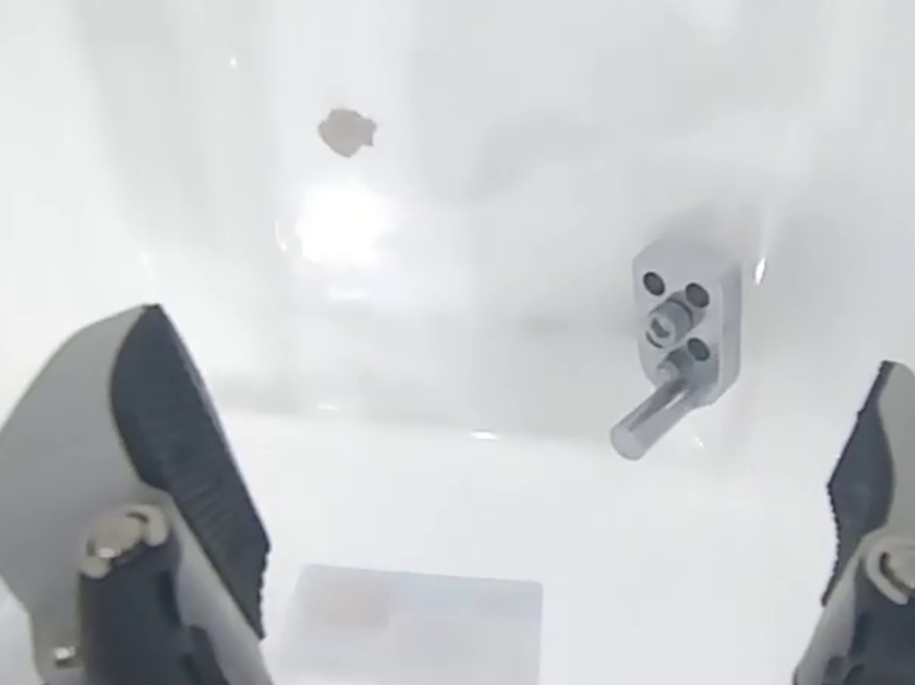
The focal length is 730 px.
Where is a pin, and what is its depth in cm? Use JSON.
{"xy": [684, 342], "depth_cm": 18.7}
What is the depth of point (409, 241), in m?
0.19
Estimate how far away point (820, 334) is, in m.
0.19
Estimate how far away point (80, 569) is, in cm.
8.1
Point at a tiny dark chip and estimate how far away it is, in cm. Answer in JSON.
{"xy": [348, 135], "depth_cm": 17.4}
